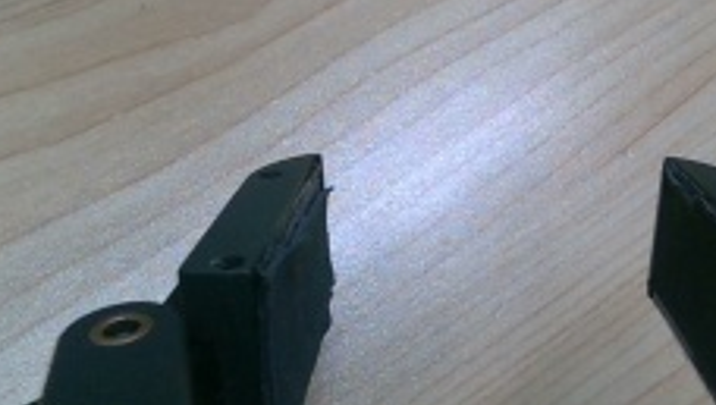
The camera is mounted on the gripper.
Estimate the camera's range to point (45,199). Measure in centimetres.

12.8 cm

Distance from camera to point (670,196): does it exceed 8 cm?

yep

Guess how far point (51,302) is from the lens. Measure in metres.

0.121 m

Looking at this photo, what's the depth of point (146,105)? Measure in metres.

0.138 m

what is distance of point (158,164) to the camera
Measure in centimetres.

13.3 cm

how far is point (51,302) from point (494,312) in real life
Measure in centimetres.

7.7 cm

